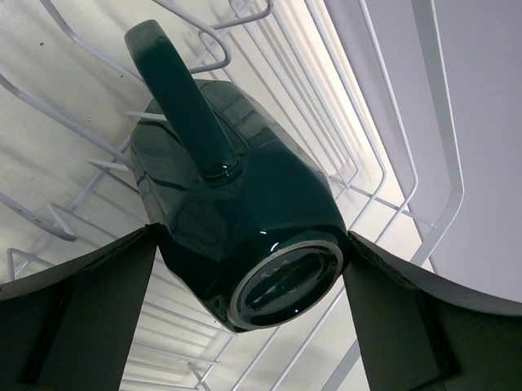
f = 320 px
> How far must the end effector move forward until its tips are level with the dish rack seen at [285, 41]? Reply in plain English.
Looks like 160 mm.
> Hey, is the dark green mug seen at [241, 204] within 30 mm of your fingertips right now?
No.
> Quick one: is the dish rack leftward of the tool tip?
No.
